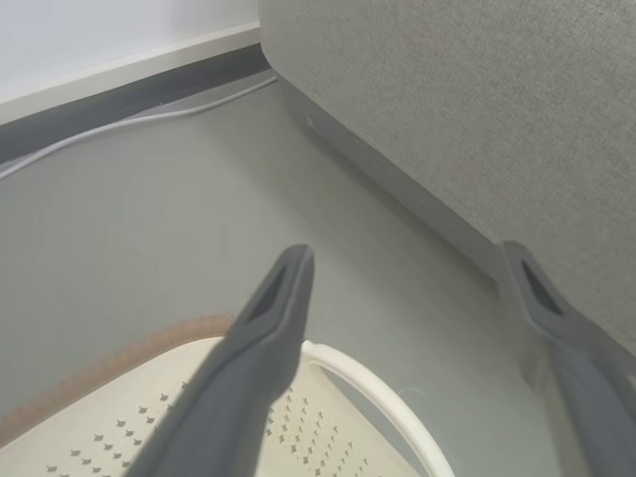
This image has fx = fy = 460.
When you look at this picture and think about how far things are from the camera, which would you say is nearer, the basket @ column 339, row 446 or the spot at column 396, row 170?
The basket @ column 339, row 446.
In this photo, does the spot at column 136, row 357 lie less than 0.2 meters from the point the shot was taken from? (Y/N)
N.
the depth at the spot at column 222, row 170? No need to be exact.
Roughly 0.55 meters.
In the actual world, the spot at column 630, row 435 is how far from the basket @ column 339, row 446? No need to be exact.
Roughly 0.23 meters.
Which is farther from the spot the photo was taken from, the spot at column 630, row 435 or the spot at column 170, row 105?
The spot at column 170, row 105.
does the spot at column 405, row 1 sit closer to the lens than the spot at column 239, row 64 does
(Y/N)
Y.
